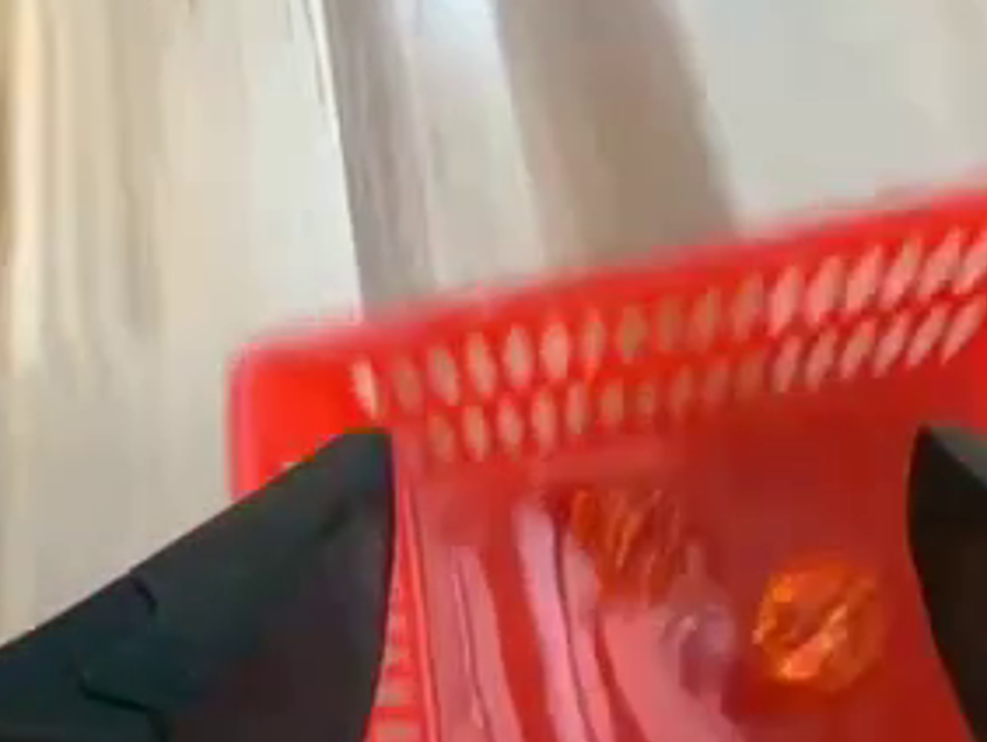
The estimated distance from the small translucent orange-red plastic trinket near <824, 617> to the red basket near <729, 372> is 5 cm.
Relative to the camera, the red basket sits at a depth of 22 cm.
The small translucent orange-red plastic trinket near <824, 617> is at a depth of 22 cm.
